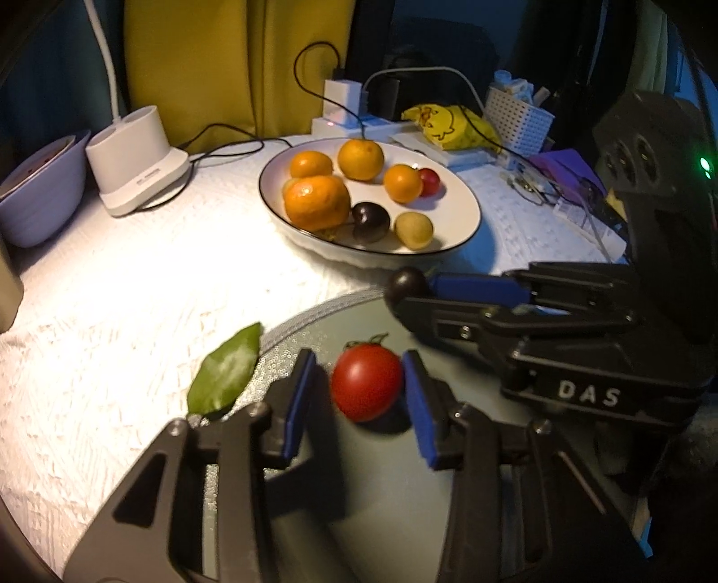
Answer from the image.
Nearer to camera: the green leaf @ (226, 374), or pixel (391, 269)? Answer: The closer one is the green leaf @ (226, 374).
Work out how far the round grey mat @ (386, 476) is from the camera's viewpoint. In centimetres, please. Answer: It's about 10.0 centimetres away.
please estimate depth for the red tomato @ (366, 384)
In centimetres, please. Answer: I'd say 10.2 centimetres.
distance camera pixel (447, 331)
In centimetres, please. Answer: About 11.5 centimetres from the camera.
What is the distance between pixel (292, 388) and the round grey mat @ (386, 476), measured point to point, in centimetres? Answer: About 6.0 centimetres apart.
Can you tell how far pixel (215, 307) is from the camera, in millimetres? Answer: 144 millimetres, roughly.
